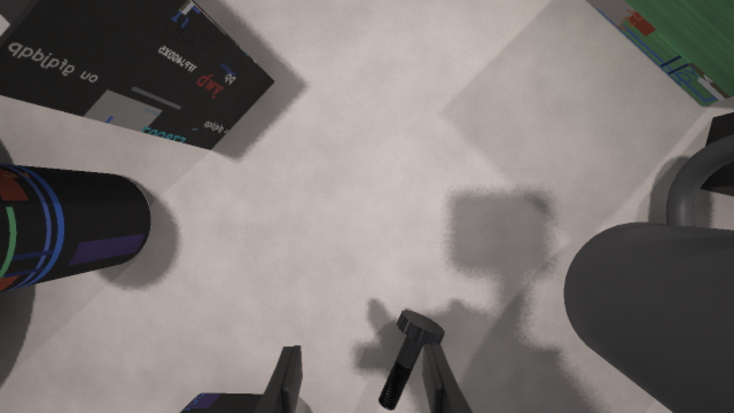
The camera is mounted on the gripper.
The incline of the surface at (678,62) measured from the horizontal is 90°.
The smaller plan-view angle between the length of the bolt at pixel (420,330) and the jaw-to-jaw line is 66°.
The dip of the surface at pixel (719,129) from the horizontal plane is 90°.
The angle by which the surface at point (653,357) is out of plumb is 0°.
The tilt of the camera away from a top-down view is 5°.
